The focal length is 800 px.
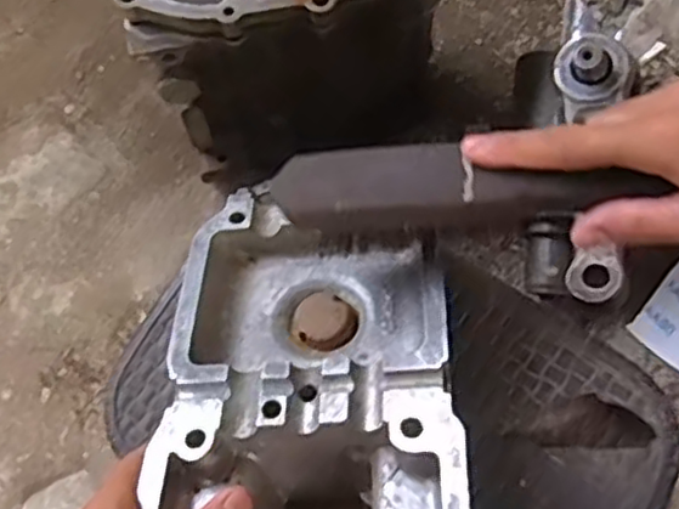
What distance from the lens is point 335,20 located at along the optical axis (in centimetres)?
58.9

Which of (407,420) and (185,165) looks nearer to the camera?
(407,420)

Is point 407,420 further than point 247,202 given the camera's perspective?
No

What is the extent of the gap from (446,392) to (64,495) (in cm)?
48.9

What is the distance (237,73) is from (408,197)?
320 mm

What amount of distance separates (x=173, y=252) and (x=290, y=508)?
1.408 feet

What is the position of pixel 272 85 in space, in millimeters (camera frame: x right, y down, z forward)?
(-57, -145, 677)

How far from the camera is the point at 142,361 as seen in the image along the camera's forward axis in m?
0.464

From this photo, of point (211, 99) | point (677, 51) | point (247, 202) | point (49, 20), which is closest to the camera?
point (247, 202)

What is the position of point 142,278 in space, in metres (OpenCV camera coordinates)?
(-0.195, 0.023, 0.794)

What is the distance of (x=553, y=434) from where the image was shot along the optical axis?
417 millimetres

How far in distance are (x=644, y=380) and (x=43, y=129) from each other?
2.184 ft

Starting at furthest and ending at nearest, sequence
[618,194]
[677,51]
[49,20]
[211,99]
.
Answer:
[49,20]
[677,51]
[211,99]
[618,194]

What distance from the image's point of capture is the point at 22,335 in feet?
2.552

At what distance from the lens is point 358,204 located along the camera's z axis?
1.235 feet

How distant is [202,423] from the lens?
14.58 inches

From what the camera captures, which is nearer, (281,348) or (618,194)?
(618,194)

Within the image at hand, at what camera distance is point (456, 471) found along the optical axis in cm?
33.5

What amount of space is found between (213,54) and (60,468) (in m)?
0.398

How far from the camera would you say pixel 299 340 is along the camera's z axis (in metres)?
0.426

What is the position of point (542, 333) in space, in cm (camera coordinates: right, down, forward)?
(10.6, 4.1, 42.6)

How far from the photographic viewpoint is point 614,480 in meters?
0.400

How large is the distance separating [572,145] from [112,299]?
22.00 inches
